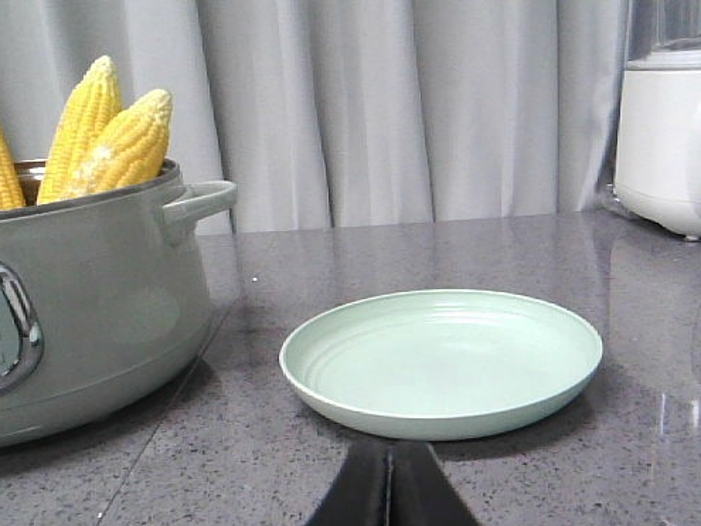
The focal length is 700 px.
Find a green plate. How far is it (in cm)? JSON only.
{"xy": [417, 365], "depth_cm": 45.2}
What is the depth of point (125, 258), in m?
0.39
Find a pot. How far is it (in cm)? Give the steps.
Pixel: (74, 305)
Edge pixels: (56, 202), (110, 411)
Size in the image = √((110 - 56)² + (411 - 202)²) = 216 px
Physical size ≈ 11.9 cm
Distance = focal length × physical size / size in the image = 700 × 11.9 / 216 = 38.6 cm
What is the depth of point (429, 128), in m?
0.84
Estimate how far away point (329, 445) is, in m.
0.38
